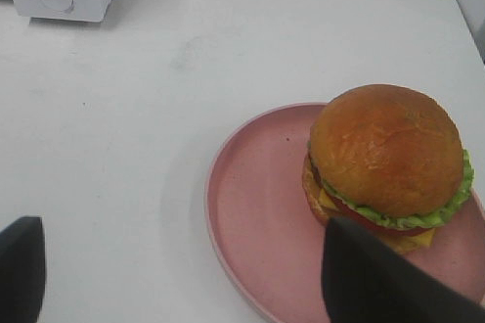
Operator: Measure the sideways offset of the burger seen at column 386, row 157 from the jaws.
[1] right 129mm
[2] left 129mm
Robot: [1] right 129mm
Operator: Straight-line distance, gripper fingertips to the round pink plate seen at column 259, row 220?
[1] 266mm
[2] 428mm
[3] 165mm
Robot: [1] 266mm
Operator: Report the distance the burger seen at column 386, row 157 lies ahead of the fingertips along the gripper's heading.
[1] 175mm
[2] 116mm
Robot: [1] 175mm
